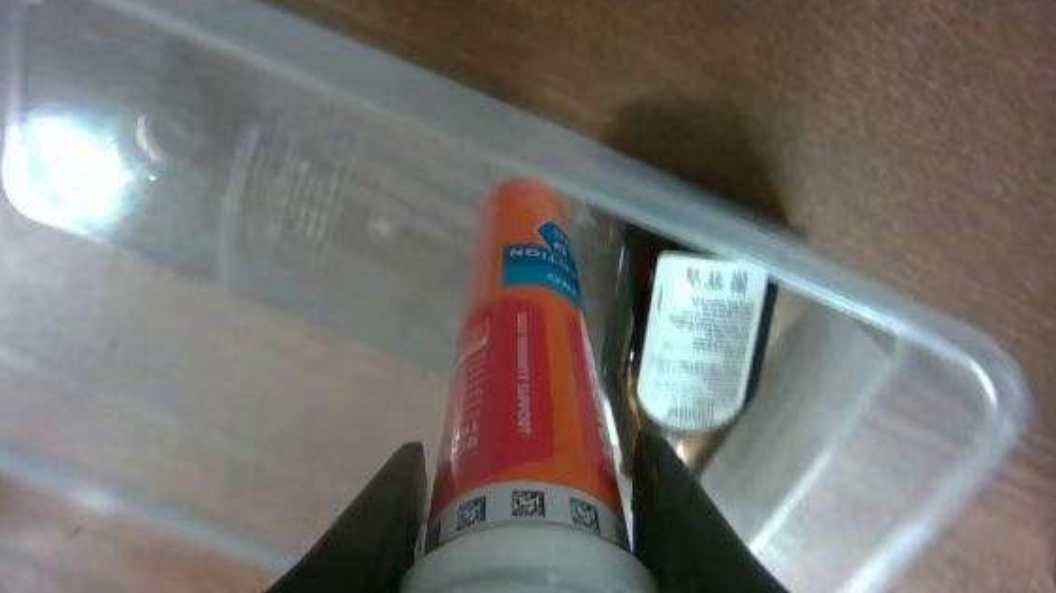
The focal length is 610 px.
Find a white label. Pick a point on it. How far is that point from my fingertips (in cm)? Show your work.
Where the fingertips would meet: pixel (503, 476), depth ≈ 9.5 cm
White label: pixel (708, 290), depth ≈ 18.8 cm
Forward = object depth − fingertip depth = 18.8 − 9.5 = 9.3 cm
Right of the fingertips ≈ 6.3 cm
Down from the fingertips ≈ -2.3 cm
Straight-line distance = √(forward² + right² + down²) = √(9.3² + 6.3² + (-2.3)²) = 11.5 cm
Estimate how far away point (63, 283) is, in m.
0.256
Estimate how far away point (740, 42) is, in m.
0.201
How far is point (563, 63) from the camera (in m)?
0.208
